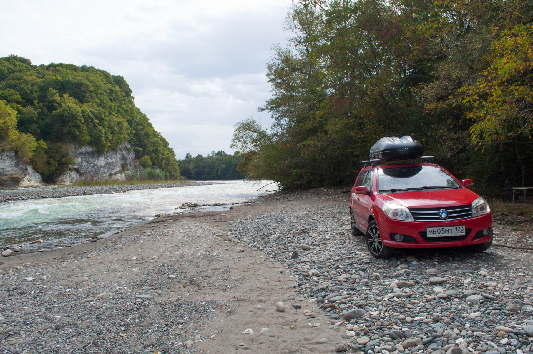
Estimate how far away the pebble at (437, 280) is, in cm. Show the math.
Opposite edges: (429, 280), (446, 280)
Actual size ≈ 25.1 cm
Size in the image = 446 - 429 = 17 px
Focal length ≈ 300 px
Depth = focal length · actual size / size in the image = 300 · 25.1 / 17 = 442.9 cm
